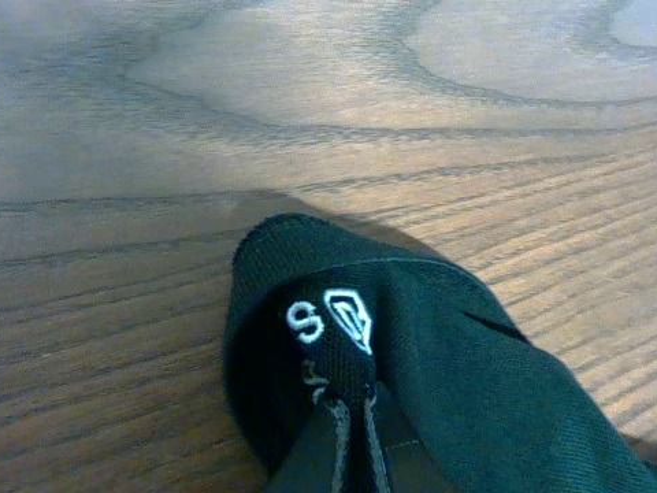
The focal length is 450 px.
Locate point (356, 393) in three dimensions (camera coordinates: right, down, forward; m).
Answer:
(0.006, 0.031, 0.093)

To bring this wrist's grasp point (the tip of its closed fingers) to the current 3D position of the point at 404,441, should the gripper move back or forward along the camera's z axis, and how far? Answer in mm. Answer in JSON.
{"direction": "back", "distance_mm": 30}

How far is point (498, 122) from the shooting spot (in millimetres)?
158

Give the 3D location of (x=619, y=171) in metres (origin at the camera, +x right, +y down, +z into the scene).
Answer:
(0.115, -0.030, 0.168)

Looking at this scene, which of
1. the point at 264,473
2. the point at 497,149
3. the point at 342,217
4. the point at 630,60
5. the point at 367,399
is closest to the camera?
the point at 367,399

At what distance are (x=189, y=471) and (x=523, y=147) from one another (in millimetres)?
145

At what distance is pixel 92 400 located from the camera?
3.93 inches

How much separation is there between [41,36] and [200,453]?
0.116 m

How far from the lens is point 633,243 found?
0.157 m

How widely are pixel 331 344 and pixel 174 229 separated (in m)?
0.051

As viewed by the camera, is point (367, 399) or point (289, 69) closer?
point (367, 399)

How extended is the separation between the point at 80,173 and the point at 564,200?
0.500ft

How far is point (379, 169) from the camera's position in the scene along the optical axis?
5.44 inches

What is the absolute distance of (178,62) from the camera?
0.432ft

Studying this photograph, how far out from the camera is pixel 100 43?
0.127 meters

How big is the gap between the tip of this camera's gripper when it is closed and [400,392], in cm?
2.3

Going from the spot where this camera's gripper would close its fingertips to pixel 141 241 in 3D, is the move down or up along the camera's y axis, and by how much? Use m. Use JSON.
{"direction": "up", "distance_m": 0.035}

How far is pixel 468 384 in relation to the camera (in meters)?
0.119

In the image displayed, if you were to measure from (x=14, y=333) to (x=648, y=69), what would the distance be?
0.841ft

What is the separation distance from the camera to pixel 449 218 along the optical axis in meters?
0.139

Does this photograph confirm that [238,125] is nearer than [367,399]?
No

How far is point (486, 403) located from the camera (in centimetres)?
11.8

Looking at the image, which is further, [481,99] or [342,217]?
[481,99]

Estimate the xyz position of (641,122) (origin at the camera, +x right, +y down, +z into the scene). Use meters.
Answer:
(0.134, -0.053, 0.181)

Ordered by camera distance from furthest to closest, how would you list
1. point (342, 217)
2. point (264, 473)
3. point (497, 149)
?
point (497, 149) → point (342, 217) → point (264, 473)

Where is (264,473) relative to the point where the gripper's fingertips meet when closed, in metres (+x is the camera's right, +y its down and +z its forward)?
(-0.020, 0.018, 0.008)

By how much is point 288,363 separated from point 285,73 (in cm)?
8.9
